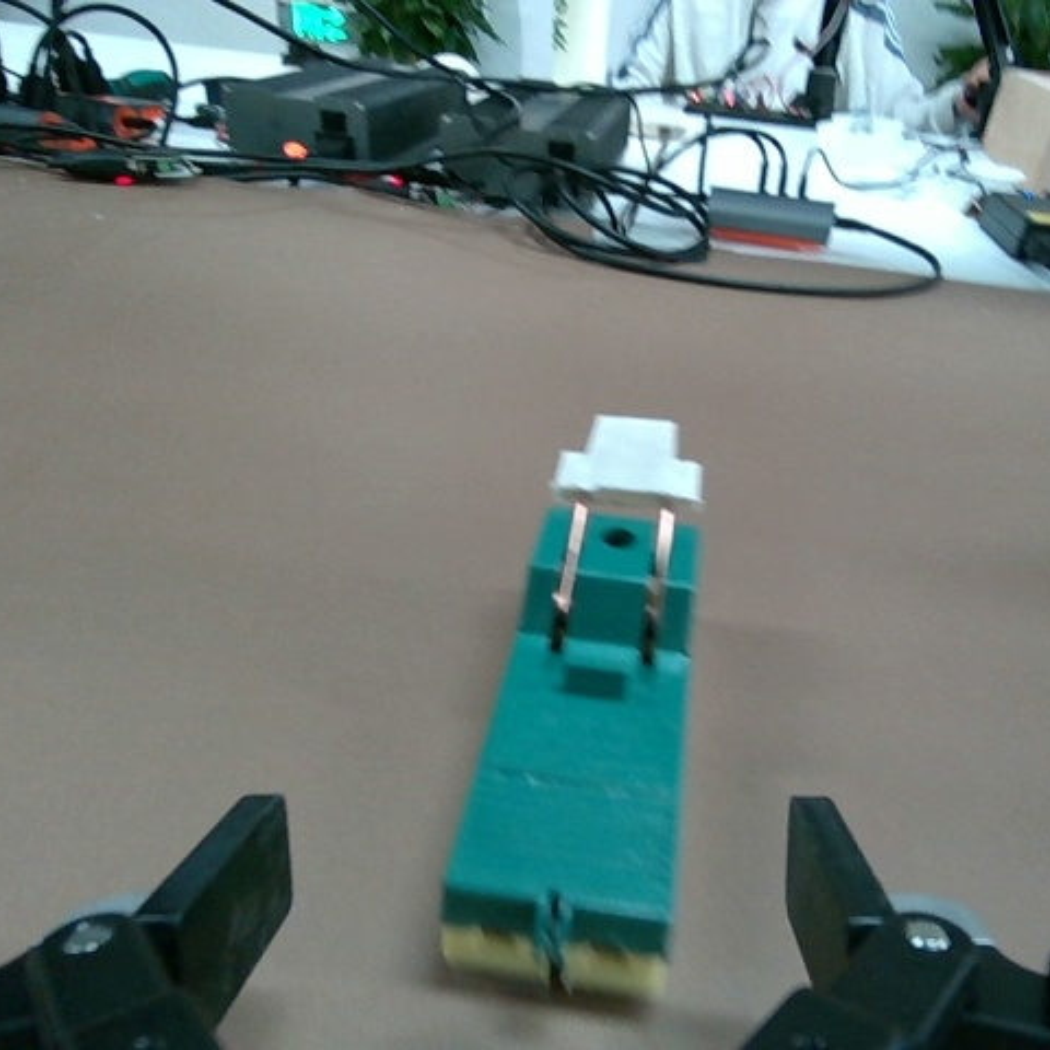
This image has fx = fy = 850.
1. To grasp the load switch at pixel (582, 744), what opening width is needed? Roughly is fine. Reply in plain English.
The estimated width of the load switch at pixel (582, 744) is 42 mm.
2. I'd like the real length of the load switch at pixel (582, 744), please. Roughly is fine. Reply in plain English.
The longest measurement of the load switch at pixel (582, 744) is around 140 mm.
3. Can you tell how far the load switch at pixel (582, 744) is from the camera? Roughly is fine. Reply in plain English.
The depth of the load switch at pixel (582, 744) is 182 mm.
